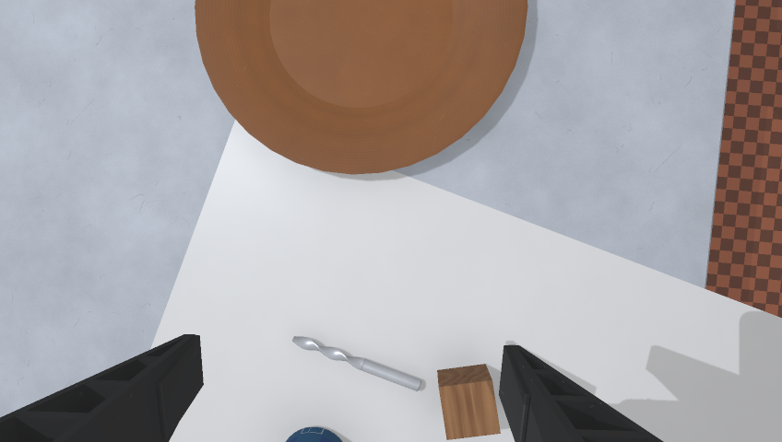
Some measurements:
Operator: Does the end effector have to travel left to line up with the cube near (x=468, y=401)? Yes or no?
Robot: no
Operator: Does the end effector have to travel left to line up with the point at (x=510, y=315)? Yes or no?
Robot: no
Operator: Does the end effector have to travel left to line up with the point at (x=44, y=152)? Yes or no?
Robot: yes
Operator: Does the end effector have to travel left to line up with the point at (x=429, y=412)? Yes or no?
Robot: no
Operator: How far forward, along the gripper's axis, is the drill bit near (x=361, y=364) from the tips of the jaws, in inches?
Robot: 7.5 in
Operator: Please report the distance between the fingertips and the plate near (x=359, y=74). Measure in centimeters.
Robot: 26.1 cm
